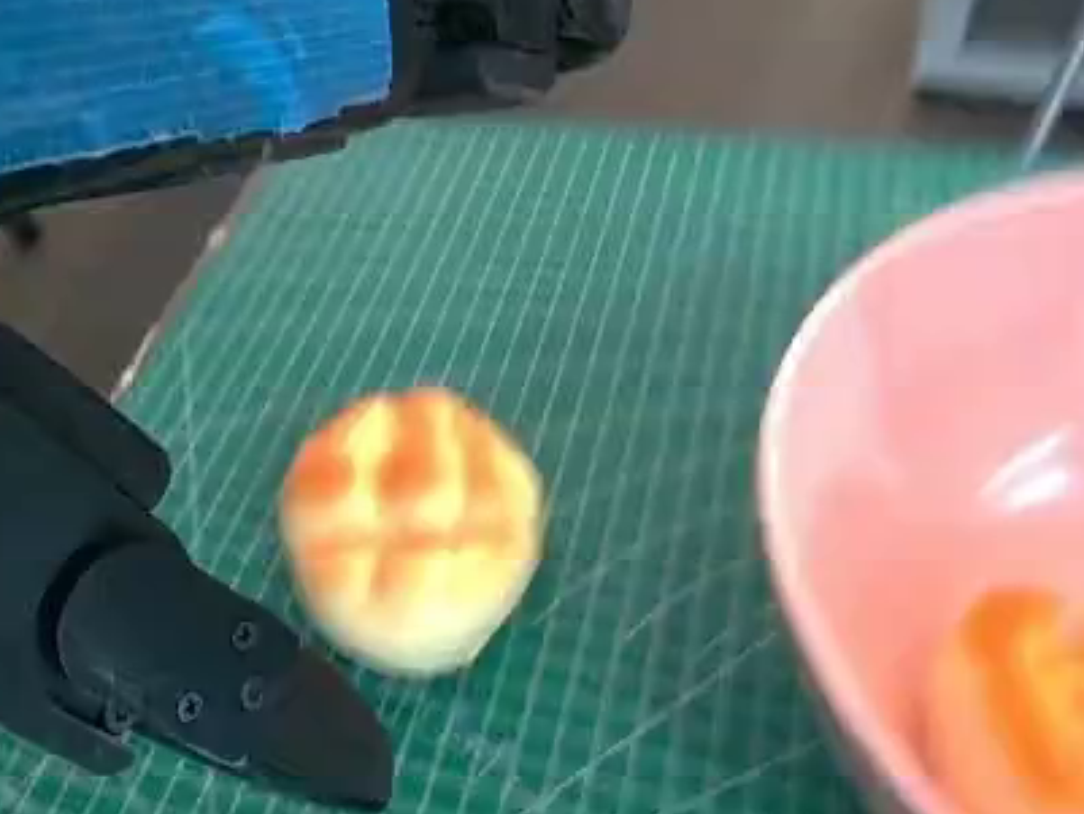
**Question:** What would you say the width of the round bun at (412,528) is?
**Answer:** Approximately 0.075 m.

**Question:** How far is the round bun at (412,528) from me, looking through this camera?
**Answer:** Close to 0.285 m.

